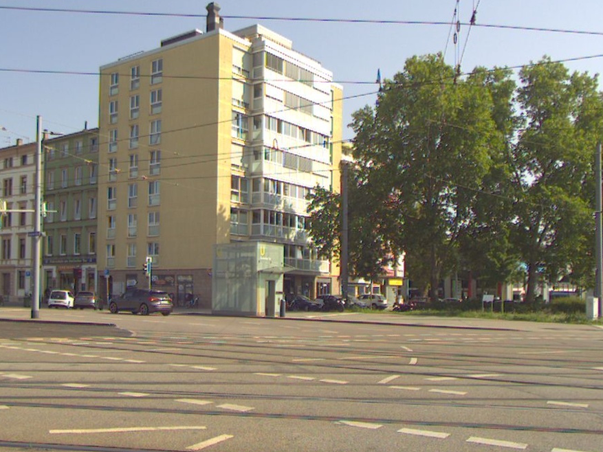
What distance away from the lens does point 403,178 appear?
179 feet

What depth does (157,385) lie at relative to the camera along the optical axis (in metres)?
9.29

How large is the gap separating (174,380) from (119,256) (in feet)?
179

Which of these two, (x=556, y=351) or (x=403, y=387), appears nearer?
(x=403, y=387)

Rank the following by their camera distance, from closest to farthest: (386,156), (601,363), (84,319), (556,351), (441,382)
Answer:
1. (441,382)
2. (601,363)
3. (556,351)
4. (84,319)
5. (386,156)

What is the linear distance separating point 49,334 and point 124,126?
4717 centimetres

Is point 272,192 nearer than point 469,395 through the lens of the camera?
No

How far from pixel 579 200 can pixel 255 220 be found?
25049 millimetres

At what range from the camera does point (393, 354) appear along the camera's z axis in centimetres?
1544

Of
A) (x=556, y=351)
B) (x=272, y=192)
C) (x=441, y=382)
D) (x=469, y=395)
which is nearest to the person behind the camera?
(x=469, y=395)

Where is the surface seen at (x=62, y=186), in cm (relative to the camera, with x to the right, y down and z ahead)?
(-2492, -408, 6828)

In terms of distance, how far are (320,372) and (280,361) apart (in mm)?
1844

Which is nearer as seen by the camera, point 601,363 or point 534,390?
point 534,390

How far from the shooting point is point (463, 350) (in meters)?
17.0

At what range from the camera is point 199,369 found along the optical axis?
11546 millimetres

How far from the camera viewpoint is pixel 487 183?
2034 inches

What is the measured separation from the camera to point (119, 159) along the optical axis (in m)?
63.4

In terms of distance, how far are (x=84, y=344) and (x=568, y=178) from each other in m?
44.4

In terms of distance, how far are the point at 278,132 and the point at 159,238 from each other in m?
14.3

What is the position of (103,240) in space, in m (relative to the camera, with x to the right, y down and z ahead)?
(-19.28, 1.31, 64.14)

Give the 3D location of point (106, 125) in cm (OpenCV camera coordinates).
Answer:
(-1907, -950, 6502)

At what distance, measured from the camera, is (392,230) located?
58976mm

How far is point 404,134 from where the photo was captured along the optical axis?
55457 mm
